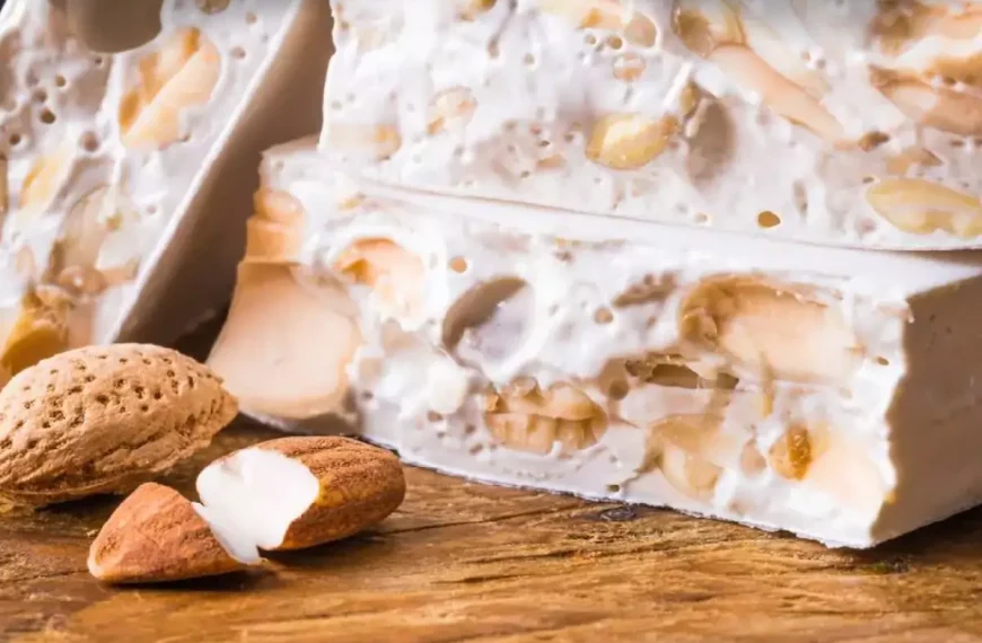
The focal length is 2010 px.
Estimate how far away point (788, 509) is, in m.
0.190
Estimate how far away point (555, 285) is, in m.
0.195
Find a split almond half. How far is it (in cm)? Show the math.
Location: (297, 493)
Endpoints: (195, 507), (403, 477)
Size in the image = √((403 − 195)² + (507 − 477)²) = 210 px
Actual size ≈ 1.9 cm
Distance from the camera = focal length × actual size ÷ size in the image = 2010 × 1.9 ÷ 210 = 18.2 cm
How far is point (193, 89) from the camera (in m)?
0.216
